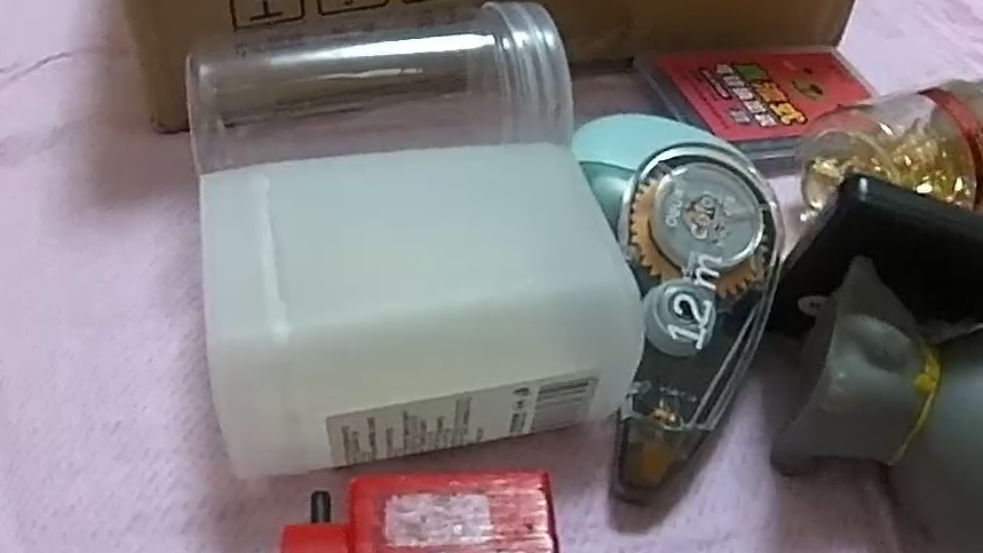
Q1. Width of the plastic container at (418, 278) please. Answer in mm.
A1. 80 mm.

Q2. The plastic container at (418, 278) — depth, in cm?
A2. 15.8 cm.

